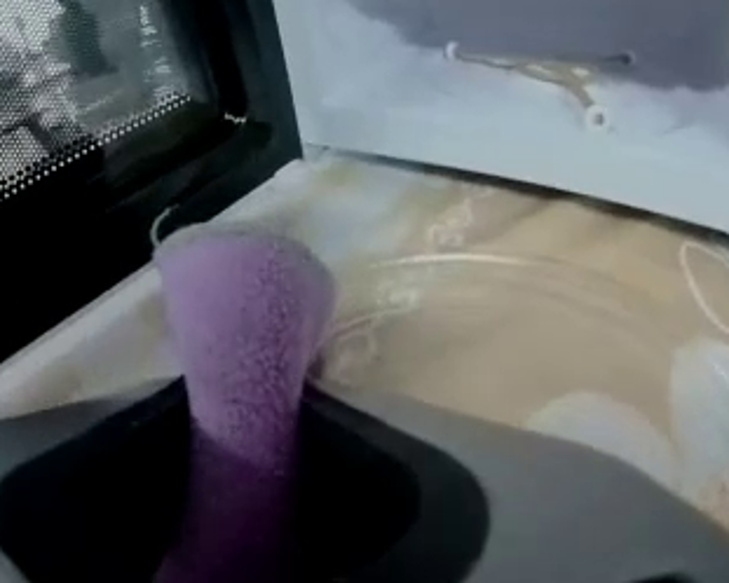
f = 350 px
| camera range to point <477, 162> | 20 cm |
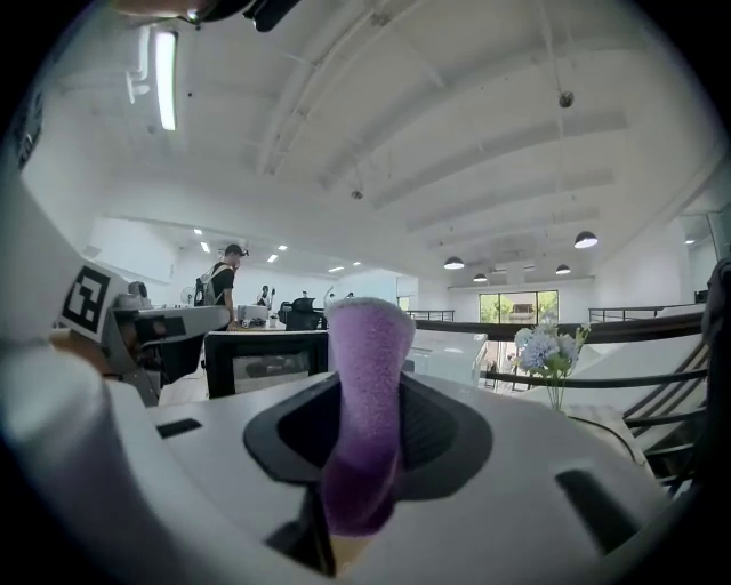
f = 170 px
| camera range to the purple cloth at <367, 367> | 9 cm |
